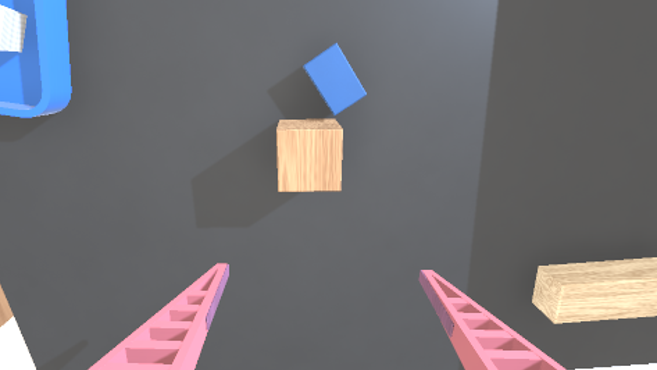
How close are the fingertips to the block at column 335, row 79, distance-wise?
14.3 cm
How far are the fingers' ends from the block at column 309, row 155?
9.9 cm
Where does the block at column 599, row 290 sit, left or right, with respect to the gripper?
right
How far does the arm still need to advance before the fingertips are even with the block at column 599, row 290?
12.1 cm
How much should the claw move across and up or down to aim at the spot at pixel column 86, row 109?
left by 18.1 cm, then up by 4.6 cm
